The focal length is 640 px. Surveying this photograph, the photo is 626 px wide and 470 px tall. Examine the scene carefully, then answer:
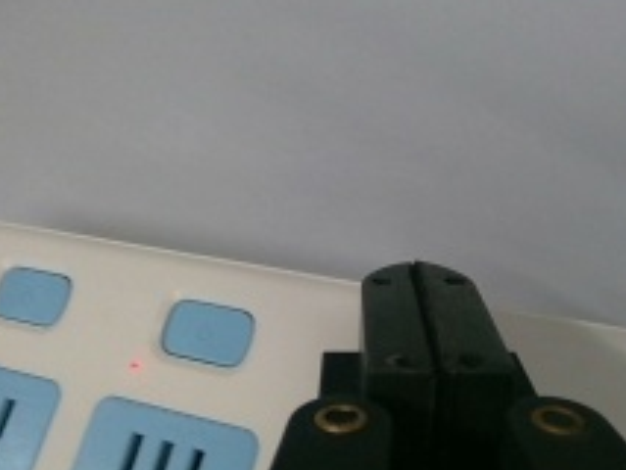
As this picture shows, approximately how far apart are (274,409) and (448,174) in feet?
0.242

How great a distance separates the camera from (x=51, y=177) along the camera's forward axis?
18.4 centimetres

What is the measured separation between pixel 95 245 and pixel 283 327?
0.154ft

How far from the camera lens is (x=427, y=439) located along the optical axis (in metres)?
0.073

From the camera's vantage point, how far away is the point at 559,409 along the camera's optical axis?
69mm

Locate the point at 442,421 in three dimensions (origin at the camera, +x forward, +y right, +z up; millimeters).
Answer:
(73, 15, -22)

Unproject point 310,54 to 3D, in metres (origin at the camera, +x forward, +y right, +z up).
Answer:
(0.180, -0.001, 0.050)

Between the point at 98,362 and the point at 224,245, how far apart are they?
47mm

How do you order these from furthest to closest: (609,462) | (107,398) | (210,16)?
(210,16)
(107,398)
(609,462)

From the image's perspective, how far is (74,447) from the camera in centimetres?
11.7

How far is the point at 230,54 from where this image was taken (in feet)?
0.613

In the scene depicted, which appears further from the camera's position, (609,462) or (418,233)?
(418,233)

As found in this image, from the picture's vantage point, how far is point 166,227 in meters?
0.168

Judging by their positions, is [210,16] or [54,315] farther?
[210,16]

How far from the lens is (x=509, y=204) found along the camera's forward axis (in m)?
0.147

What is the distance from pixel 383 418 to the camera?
0.069m

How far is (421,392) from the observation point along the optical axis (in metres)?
0.073

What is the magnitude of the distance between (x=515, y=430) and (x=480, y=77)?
0.117m

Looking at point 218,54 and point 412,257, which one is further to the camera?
point 218,54

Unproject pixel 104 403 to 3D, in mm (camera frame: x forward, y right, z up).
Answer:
(120, -39, -32)

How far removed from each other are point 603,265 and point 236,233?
0.284 ft

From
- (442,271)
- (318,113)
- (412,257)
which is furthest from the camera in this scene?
(318,113)

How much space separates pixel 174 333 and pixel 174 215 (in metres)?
0.052
